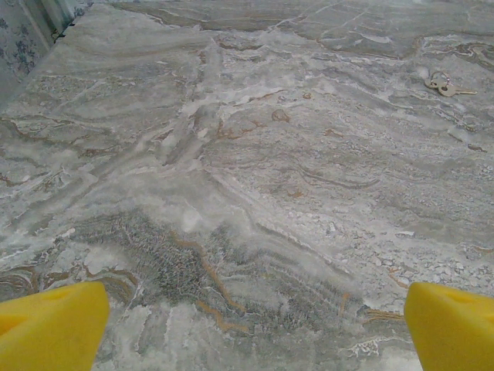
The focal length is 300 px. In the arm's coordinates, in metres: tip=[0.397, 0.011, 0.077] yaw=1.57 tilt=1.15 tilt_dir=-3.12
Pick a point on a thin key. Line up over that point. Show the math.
Thin key: at (448, 90)
Spot straight below the gripper: (259, 346)
Gap right in the picture: about 0.158 m
Gap up in the picture: about 0.188 m
Picture right, in the arm's axes = (cos(yaw), sin(yaw)) = (cos(1.57), sin(1.57)) = (0.001, 1.000)
Picture up, in the arm's axes = (-sin(yaw), cos(yaw)) = (-1.000, 0.001)
Move = gap right * picture right + gap up * picture up = 0.158 * (0.001, 1.000) + 0.188 * (-1.000, 0.001) = (-0.188, 0.158) m
Goal = tip + move = (0.397, 0.011) + (-0.188, 0.158) = (0.209, 0.169) m
Length of the move = sqrt((-0.188)^2 + 0.158^2) = 0.246 m
Lined up before moving (within 0.02 m)? 0.246 >= 0.02, so no
